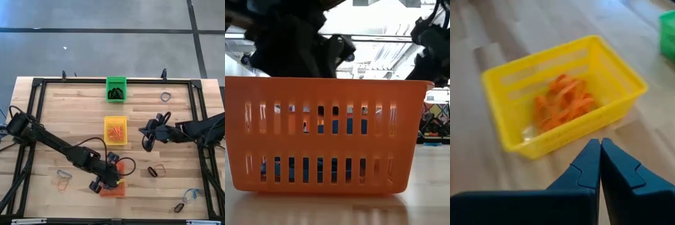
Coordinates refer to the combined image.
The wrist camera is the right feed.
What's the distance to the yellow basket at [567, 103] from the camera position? 243 millimeters
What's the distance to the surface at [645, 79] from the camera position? 286 millimeters
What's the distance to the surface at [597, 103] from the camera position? 264 millimeters
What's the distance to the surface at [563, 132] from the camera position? 198 millimeters
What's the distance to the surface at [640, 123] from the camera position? 244 millimeters
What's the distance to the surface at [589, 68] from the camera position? 291 millimeters
